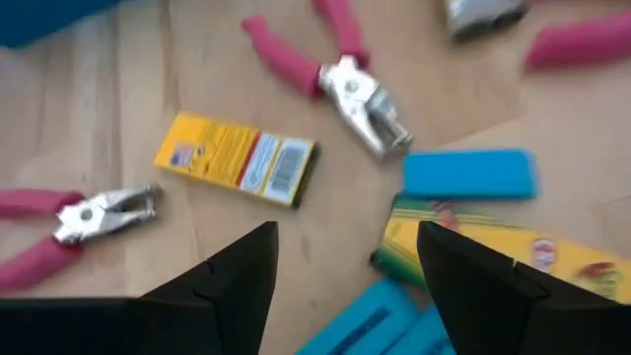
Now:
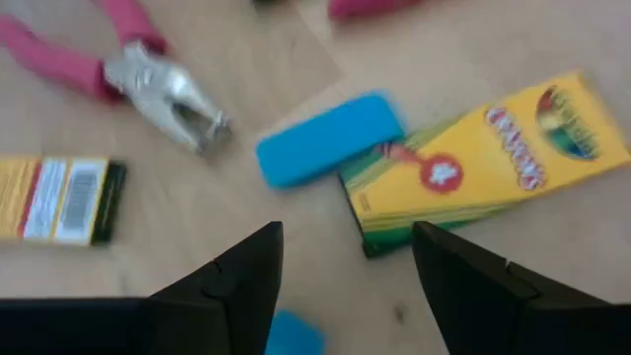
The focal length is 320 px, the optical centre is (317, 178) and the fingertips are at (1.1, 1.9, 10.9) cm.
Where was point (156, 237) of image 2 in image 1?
[336, 213]
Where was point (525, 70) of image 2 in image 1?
out of view
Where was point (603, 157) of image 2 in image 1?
out of view
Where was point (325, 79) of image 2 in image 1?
[503, 115]
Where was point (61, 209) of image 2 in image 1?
[271, 173]
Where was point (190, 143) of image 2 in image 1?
[378, 149]
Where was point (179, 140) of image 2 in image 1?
[370, 144]
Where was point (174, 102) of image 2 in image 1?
[372, 111]
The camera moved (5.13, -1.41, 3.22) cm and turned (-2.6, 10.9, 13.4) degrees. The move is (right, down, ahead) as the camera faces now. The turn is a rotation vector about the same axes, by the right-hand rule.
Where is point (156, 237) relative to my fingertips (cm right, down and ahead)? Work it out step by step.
In image 1: (336, 213)
Lens distortion: small
Without the rotation = (336, 213) rotated by (2.6, -10.9, -13.4) degrees = (281, 200)
Disparity in x = 281 − 156 = 125 px
Pixels from centre = 281 − 317 = -36 px
Depth = (focal length × move right − pixels from centre × move ahead) / disparity = (320 × 5.13 − (-36) × 3.22) / 125 = (1641.6 − (-115.92)) / 125 = 1757.52 / 125 = 14.1 cm
Right of the camera = (x − centre x) × depth / focal length = (156 − 317) × 14.1 / 320 = -7.1 cm
Down from the camera = (y − centre y) × depth / focal length = (237 − 178) × 14.1 / 320 = 2.6 cm
From the fingertips = (right, down, depth) − fingertips = (-7.1, 2.6, 14.1) − (1.1, 1.9, 10.9) = (-8.2, 0.7, 3.2) cm
Would closing now pinch that exact spot? no
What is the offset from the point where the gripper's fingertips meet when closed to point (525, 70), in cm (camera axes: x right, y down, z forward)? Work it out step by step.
In image 1: out of view, so can't triangulate
Depth ≈ 13.1 cm
Right of the camera = (x − centre x) × depth / focal length = (525 − 317) × 13.1 / 320 = 8.5 cm
Down from the camera = (y − centre y) × depth / focal length = (70 − 178) × 13.1 / 320 = -4.4 cm
From the fingertips = (right, down, depth) − fingertips = (8.5, -4.4, 13.1) − (1.1, 1.9, 10.9) = (7.4, -6.3, 2.2) cm
Would closing now pinch that exact spot? no
